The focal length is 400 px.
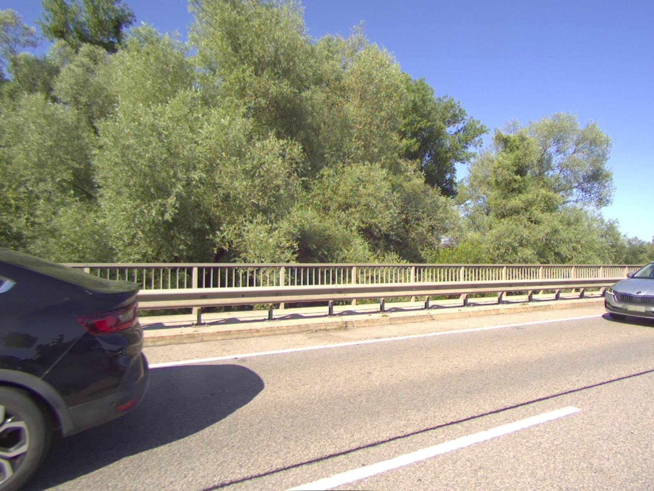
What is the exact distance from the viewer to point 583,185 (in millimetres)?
33698

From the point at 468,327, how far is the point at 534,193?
2375 cm

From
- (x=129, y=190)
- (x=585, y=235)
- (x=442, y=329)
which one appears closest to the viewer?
(x=442, y=329)

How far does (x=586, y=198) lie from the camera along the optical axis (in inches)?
1344

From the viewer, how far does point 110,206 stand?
11.1m

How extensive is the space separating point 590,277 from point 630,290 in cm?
400

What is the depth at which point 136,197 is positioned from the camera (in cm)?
1096

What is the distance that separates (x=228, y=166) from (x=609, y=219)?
32.1 metres

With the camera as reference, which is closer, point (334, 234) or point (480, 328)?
point (480, 328)

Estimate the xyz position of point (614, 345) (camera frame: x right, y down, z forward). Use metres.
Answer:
(4.90, 1.65, 6.74)

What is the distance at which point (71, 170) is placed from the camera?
13841 millimetres

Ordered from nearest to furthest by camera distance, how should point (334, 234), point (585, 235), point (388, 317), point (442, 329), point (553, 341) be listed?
point (553, 341), point (442, 329), point (388, 317), point (334, 234), point (585, 235)

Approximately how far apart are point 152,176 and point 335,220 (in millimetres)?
7723

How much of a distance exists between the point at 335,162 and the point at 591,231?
19.1 m

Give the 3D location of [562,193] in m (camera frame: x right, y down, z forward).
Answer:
(19.60, -4.15, 32.99)

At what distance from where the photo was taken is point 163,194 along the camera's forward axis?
1242 cm

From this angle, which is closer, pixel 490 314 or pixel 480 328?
pixel 480 328

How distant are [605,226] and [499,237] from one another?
13.2 metres

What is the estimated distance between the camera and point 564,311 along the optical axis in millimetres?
10534

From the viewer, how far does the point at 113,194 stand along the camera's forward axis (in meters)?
10.8

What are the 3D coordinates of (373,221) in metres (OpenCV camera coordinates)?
(2.00, -0.97, 17.07)

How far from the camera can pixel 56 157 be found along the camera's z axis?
1295 cm

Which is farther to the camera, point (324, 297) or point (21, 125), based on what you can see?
point (21, 125)
